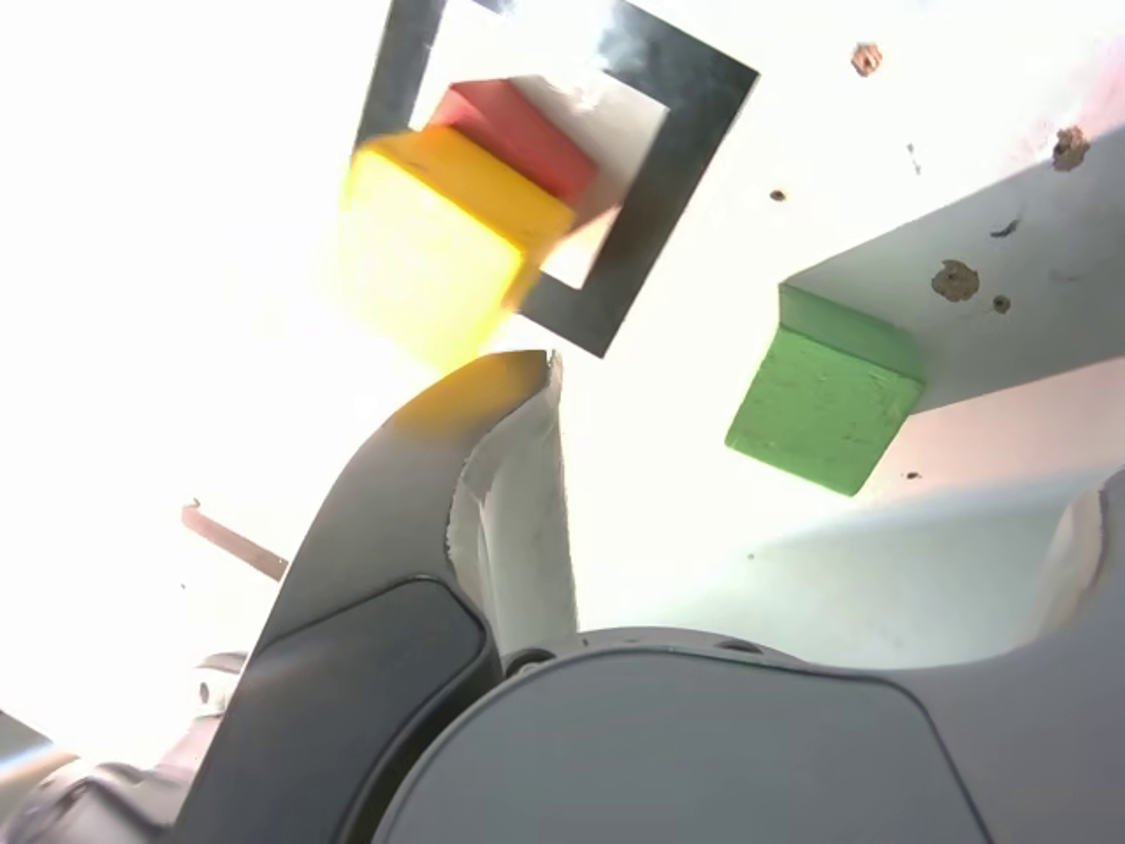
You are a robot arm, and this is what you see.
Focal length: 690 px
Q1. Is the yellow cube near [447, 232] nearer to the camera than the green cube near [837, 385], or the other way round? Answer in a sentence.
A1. When the green cube near [837, 385] and the yellow cube near [447, 232] are compared by distance to the camera, the closer is the yellow cube.

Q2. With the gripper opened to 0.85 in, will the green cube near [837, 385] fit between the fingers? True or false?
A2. False.

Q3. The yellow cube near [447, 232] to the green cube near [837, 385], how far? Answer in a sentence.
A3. The straight-line distance between the yellow cube near [447, 232] and the green cube near [837, 385] is 4.2 in.

